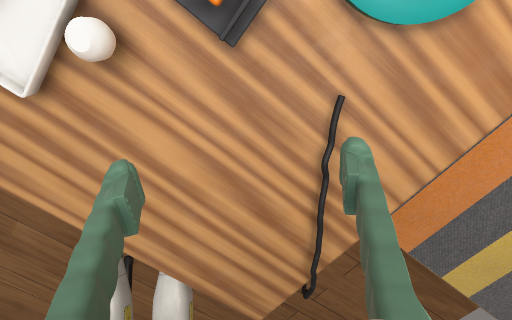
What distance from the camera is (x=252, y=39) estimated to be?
41.8 cm

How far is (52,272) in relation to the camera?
161.3cm

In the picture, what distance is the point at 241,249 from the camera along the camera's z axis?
596 millimetres

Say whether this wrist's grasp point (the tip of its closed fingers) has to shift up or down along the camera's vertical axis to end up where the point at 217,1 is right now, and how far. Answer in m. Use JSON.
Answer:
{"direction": "up", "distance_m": 0.211}

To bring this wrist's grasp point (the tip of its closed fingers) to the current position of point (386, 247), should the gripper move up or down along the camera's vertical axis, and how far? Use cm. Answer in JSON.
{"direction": "down", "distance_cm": 2.3}

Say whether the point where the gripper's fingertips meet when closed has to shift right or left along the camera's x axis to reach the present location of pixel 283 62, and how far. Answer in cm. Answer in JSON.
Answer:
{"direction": "right", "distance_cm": 5.3}

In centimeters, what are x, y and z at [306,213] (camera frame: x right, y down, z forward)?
(10.2, 10.8, 55.5)

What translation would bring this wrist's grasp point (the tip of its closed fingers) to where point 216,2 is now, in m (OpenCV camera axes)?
(-0.041, -0.210, 0.180)

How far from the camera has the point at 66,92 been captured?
453 mm

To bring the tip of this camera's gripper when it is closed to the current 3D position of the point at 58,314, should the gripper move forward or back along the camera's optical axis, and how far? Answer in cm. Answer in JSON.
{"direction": "back", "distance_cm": 9.5}

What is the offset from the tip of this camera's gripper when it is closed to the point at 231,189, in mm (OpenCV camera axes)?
(-37, 50, 355)

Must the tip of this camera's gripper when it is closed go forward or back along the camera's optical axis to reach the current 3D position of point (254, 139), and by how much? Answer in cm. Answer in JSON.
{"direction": "forward", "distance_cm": 31.1}

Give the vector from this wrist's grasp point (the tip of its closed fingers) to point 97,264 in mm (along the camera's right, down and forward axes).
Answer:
(-48, 32, -75)

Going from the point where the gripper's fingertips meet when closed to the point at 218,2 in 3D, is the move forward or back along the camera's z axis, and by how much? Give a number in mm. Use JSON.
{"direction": "forward", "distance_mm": 181}

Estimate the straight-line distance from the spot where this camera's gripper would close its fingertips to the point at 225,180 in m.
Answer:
0.351

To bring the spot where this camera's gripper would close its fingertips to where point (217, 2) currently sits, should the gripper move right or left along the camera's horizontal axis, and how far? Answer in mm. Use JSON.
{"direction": "left", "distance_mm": 39}

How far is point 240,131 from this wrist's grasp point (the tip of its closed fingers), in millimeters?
310
